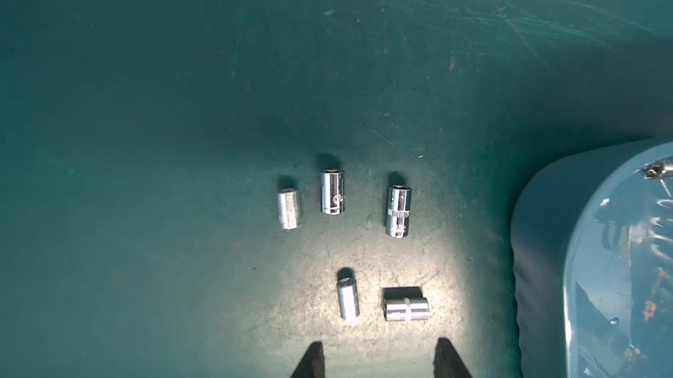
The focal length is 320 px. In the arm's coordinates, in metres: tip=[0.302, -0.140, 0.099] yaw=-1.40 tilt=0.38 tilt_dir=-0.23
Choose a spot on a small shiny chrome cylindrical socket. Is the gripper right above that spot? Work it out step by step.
Small shiny chrome cylindrical socket: pixel (399, 193)
Going straight down, the gripper lands at: (358, 227)
Gap right in the picture ≈ 0.021 m
Gap up in the picture ≈ 0.020 m
Picture right, in the arm's axes = (cos(yaw), sin(yaw)) = (cos(-1.40), sin(-1.40)) = (0.170, -0.985)
Picture up, in the arm's axes = (-sin(yaw), cos(yaw)) = (0.985, 0.170)
Move = gap right · picture right + gap up · picture up = 0.021 · (0.170, -0.985) + 0.020 · (0.985, 0.170) = (0.023, -0.017) m
Target = tip + move = (0.302, -0.140) + (0.023, -0.017) = (0.325, -0.157) m
Length of the move = √(0.023² + (-0.017)²) = 0.029 m
Lined up (within 0.02 m)? 0.029 ≥ 0.02, so no
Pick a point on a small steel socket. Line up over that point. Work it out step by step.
Small steel socket: pixel (288, 197)
Going straight down, the gripper lands at: (358, 227)
Gap right in the picture ≈ -0.037 m
Gap up in the picture ≈ 0.020 m
Picture right, in the arm's axes = (cos(yaw), sin(yaw)) = (cos(-1.40), sin(-1.40)) = (0.170, -0.985)
Picture up, in the arm's axes = (-sin(yaw), cos(yaw)) = (0.985, 0.170)
Move = gap right · picture right + gap up · picture up = -0.037 · (0.170, -0.985) + 0.020 · (0.985, 0.170) = (0.013, 0.040) m
Target = tip + move = (0.302, -0.140) + (0.013, 0.040) = (0.315, -0.100) m
Length of the move = √(0.013² + 0.040²) = 0.042 m
Lined up to begin with (within 0.02 m)? 0.042 ≥ 0.02, so no
